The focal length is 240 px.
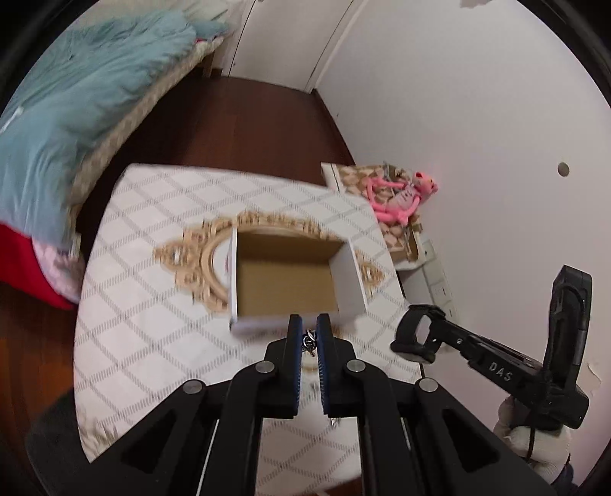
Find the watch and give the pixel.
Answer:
(418, 336)

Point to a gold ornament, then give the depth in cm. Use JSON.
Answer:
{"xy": [202, 263], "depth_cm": 32.8}

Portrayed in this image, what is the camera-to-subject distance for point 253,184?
1.453 feet

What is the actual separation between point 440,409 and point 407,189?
3.121ft

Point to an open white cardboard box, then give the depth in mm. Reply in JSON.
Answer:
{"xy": [285, 284], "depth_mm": 363}

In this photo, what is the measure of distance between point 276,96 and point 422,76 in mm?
1372

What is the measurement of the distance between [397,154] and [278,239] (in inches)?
38.28

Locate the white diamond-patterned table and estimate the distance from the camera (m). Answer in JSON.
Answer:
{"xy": [153, 328], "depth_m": 0.253}

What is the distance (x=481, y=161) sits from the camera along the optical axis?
1.987ft

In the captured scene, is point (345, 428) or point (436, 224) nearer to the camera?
point (345, 428)

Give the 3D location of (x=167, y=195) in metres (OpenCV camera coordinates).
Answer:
(-0.250, -0.114, 0.356)

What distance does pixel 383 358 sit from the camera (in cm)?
36.5

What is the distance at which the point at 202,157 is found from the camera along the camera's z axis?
1.036 metres

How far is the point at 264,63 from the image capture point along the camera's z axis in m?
1.620

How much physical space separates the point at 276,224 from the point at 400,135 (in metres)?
0.946

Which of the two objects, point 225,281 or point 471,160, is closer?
point 225,281

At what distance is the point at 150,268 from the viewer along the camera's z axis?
0.946 ft

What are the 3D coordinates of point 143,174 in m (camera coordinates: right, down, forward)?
(-0.319, -0.164, 0.352)

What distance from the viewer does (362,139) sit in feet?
4.245

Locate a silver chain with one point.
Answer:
(308, 340)

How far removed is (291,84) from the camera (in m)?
1.896

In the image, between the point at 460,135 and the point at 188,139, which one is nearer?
the point at 460,135
